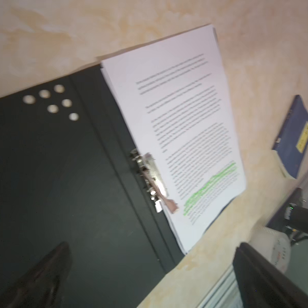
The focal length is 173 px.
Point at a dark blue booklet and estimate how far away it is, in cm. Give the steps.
Pixel: (294, 136)
Opposite edges: (282, 169), (304, 107)
Span in the image = √((304 - 282)² + (169 - 107)²) = 66 px
Real span ≈ 18.9 cm
Depth = focal length × real span / span in the image = 173 × 18.9 / 66 = 49.5 cm
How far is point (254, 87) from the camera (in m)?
0.38
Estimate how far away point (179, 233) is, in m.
0.29
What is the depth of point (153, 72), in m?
0.24
